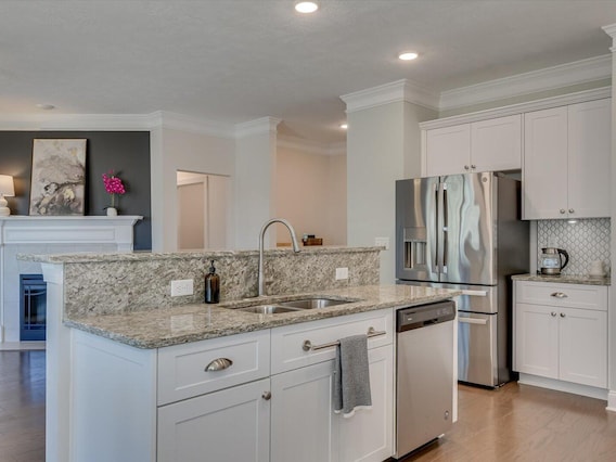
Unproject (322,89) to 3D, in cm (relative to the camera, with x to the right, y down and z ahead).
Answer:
(14, -138, 485)

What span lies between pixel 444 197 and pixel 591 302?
135cm

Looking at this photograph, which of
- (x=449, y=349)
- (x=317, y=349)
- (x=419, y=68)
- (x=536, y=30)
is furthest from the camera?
(x=419, y=68)

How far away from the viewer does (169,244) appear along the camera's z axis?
598 centimetres

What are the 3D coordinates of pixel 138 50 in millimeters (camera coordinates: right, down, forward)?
(-1305, -1389, 3823)

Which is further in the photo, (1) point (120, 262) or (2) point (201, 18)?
(2) point (201, 18)

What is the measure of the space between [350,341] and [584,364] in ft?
7.89

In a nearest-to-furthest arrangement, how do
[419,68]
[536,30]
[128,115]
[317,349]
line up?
1. [317,349]
2. [536,30]
3. [419,68]
4. [128,115]

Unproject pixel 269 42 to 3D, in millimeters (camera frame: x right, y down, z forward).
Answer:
(-284, -1388, 3675)

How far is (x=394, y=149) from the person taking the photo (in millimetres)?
4808

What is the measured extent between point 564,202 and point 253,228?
373cm

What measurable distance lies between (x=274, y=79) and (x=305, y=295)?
2451 mm

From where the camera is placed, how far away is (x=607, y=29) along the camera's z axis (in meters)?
3.44

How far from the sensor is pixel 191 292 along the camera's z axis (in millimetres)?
2474

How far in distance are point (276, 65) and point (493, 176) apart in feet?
6.54

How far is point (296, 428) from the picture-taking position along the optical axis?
213cm

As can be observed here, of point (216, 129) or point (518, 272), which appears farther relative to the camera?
point (216, 129)

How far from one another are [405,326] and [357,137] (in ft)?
9.39

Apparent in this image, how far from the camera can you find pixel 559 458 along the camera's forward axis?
9.11 ft

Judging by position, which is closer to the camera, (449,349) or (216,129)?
(449,349)

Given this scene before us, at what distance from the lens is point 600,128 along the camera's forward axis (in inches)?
150

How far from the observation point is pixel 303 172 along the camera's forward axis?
25.8 feet

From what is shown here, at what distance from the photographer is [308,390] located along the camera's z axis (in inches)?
86.4
